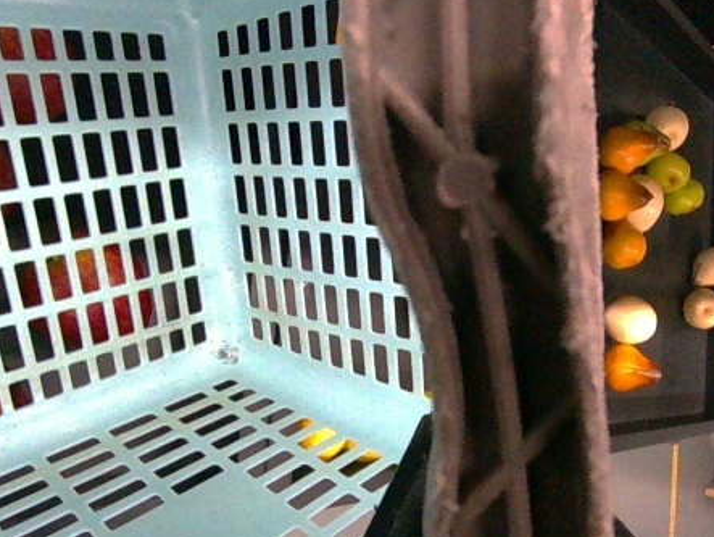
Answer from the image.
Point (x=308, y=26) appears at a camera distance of 28.0 centimeters.
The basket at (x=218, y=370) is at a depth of 35.6 centimeters.
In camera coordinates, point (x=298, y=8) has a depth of 27.9 centimeters.
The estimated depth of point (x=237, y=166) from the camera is 33.7 centimeters.
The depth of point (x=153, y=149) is 32.2 centimeters.
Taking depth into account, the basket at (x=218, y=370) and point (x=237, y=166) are 11.0 centimeters apart.
